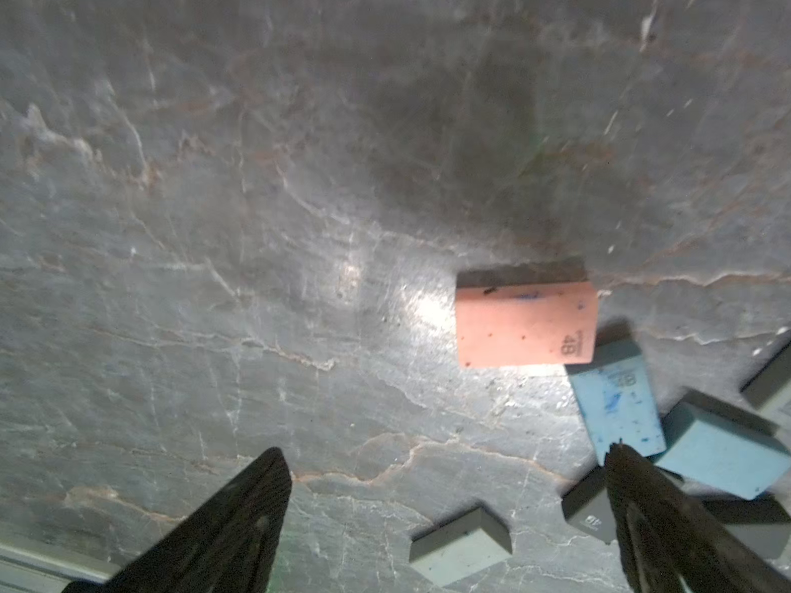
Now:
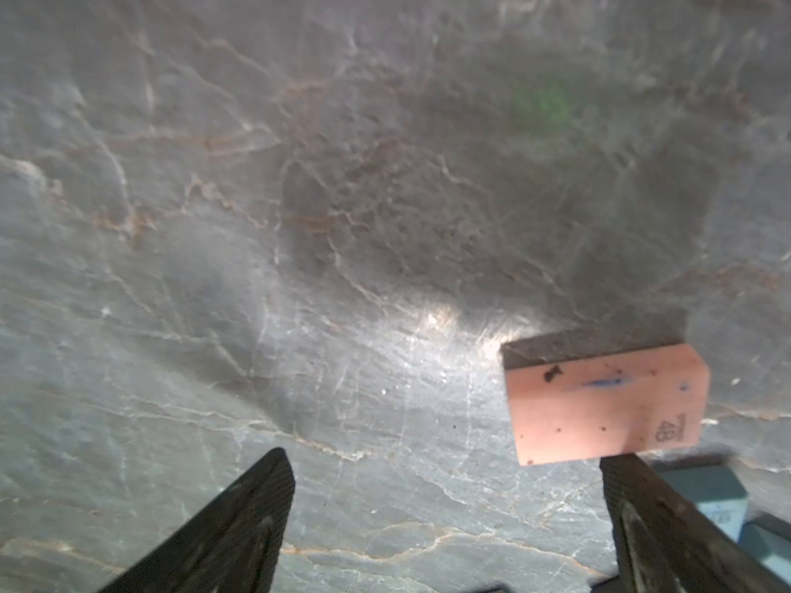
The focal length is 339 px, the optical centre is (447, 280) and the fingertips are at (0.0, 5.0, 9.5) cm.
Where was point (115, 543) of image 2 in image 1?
[151, 485]
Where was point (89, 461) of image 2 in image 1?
[127, 396]
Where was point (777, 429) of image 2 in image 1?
[664, 294]
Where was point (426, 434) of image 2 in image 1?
[378, 335]
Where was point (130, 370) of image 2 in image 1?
[152, 301]
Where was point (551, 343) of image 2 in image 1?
[453, 233]
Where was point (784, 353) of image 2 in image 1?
[640, 216]
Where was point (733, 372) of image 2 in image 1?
[605, 241]
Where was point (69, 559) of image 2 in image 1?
[115, 507]
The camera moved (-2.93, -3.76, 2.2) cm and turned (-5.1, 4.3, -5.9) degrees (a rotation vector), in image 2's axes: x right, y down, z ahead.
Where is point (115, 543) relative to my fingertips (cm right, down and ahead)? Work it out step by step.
Same point in image 1: (151, 485)
Lens distortion: small
With the camera's turn undone = (151, 485) rotated by (5.1, -4.3, 5.9) degrees = (99, 426)
Shift in y = 426 - 543 = -117 px
Pixels from centre = 426 - 280 = 146 px
Depth = (focal length · move down - pixels from centre · move ahead) / shift = (339 · (-3.76) - 146 · 2.2) / (-117) = (-1274.64 - 321.2) / (-117) = -1595.84 / (-117) = 13.6 cm
Right of the camera ≈ -13.3 cm
Down from the camera ≈ 10.0 cm
From the fingertips = (right, down, depth) - fingertips = (-13.3, 10.0, 13.6) - (0.0, 5.0, 9.5) = (-13.3, 5.0, 4.1) cm
Between the fingers? no
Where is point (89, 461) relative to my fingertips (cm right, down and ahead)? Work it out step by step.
Same point in image 1: (127, 396)
Lens distortion: small
With the camera's turn undone = (127, 396) rotated by (5.1, -4.3, 5.9) degrees = (74, 335)
Shift in y = 335 - 461 = -126 px
Pixels from centre = 335 - 280 = 55 px
Depth = (focal length · move down - pixels from centre · move ahead) / shift = (339 · (-3.76) - 55 · 2.2) / (-126) = (-1274.64 - 121) / (-126) = -1395.64 / (-126) = 11.1 cm
Right of the camera ≈ -11.8 cm
Down from the camera ≈ 5.5 cm
From the fingertips = (right, down, depth) - fingertips = (-11.8, 5.5, 11.1) - (0.0, 5.0, 9.5) = (-11.8, 0.5, 1.6) cm
Between the fingers? no
